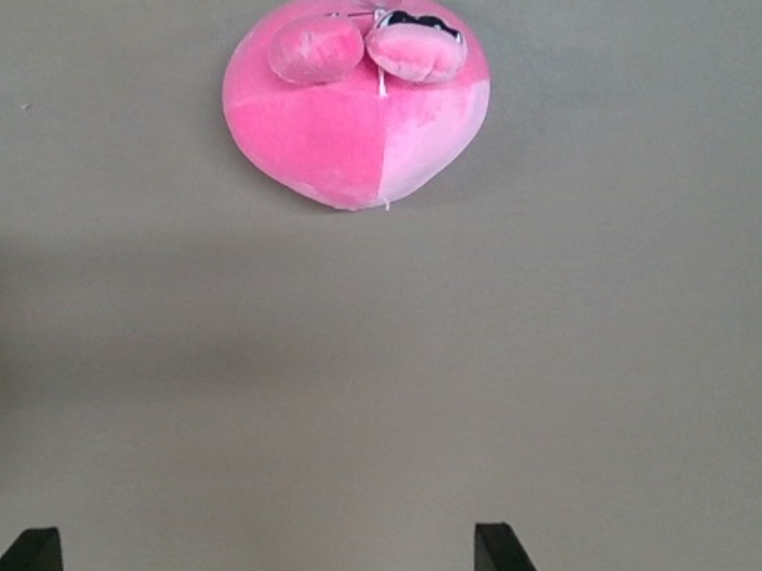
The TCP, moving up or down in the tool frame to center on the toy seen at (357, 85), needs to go 5.8 inches up.
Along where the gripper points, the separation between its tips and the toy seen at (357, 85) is 10.8 inches.
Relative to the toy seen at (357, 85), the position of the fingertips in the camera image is lower.
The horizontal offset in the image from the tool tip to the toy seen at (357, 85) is 1.5 inches right.
